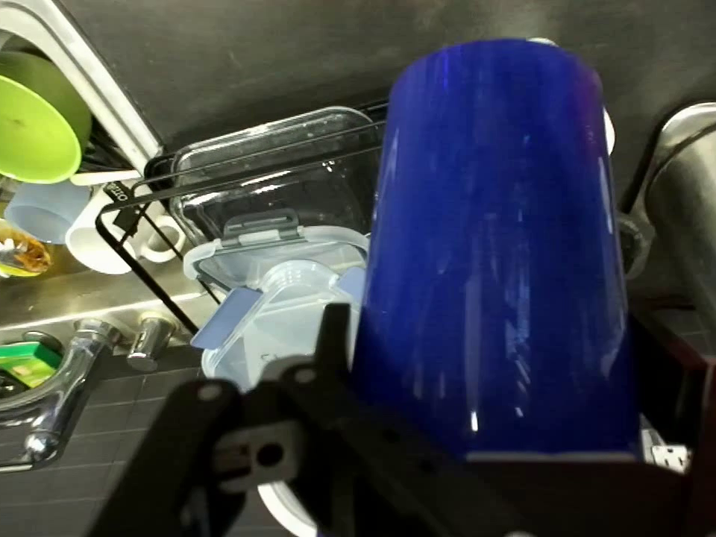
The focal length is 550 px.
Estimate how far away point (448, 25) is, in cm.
43.2
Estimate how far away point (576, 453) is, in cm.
11.2
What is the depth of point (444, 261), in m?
0.13
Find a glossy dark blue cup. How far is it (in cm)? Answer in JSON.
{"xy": [493, 359], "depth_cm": 11.7}
